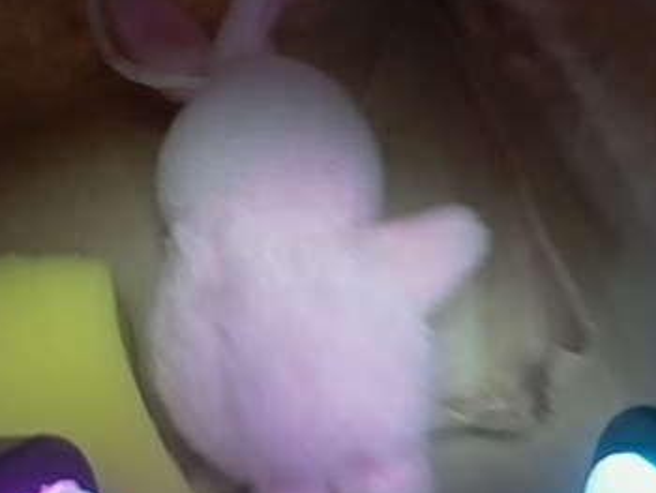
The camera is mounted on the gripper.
camera distance difference pixel x=615, y=381 vs pixel x=21, y=396 - 4 cm
depth of pixel x=72, y=72 - 12 cm
depth at pixel x=566, y=332 - 12 cm
depth of pixel x=572, y=362 - 12 cm
pixel x=347, y=162 depth from viewpoint - 9 cm
